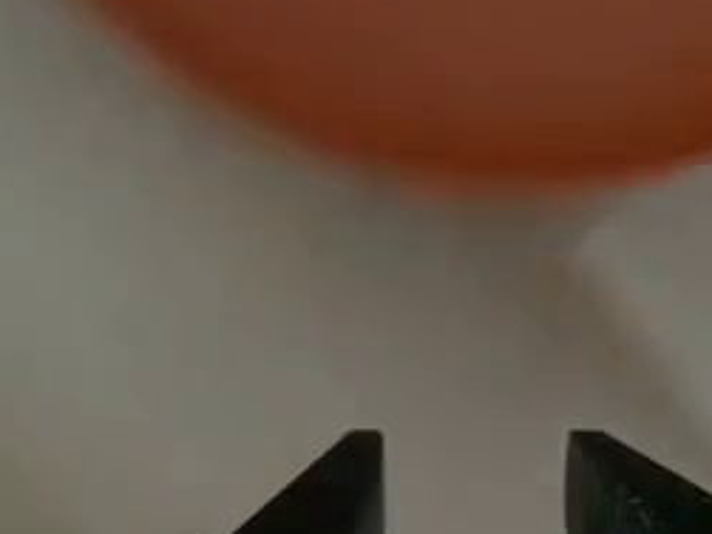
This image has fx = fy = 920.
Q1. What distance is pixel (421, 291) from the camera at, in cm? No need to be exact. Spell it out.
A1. nineteen centimetres

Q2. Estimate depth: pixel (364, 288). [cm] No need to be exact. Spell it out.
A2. nineteen centimetres

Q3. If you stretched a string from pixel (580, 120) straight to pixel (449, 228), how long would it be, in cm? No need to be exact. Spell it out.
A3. three centimetres

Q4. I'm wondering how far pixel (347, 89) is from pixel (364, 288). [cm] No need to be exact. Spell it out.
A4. four centimetres

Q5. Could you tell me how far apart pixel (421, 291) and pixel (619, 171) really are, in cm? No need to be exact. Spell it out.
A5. five centimetres

